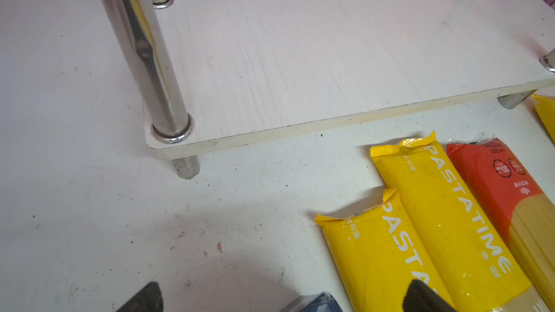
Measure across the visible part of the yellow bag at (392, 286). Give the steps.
True size: about 7.7 cm
Edge pixels: (352, 304), (435, 269)
Apparent size = sqrt((435 - 352)^2 + (304 - 269)^2) = 90 px
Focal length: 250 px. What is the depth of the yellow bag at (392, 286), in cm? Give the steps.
Depth = focal length * true size / apparent size = 250 * 7.7 / 90 = 21.4 cm
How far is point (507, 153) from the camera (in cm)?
28.3
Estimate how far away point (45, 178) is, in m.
0.222
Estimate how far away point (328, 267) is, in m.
0.220
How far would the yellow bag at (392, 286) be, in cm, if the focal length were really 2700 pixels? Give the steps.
Depth = focal length * true size / apparent size = 2700 * 7.7 / 90 = 231.0 cm
